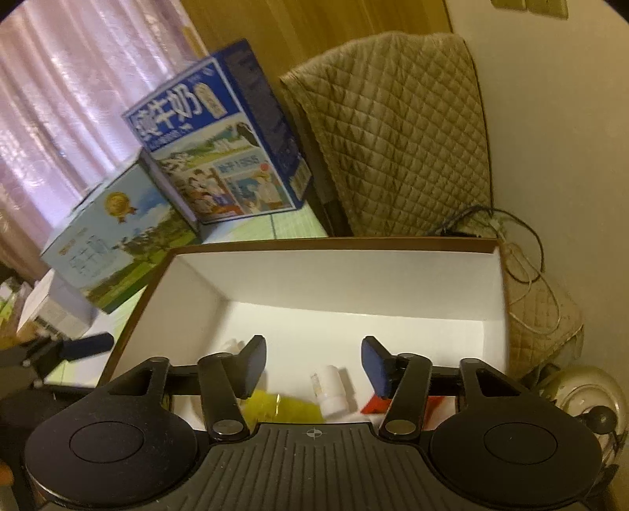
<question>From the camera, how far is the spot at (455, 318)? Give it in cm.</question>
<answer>27 cm.</answer>
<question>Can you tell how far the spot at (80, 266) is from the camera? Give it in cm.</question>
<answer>42 cm.</answer>
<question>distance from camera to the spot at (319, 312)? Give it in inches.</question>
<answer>13 in.</answer>
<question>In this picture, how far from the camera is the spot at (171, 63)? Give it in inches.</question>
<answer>35 in.</answer>
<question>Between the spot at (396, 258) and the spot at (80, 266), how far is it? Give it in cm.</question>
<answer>54 cm.</answer>
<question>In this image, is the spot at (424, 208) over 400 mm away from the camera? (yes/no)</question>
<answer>Yes.</answer>
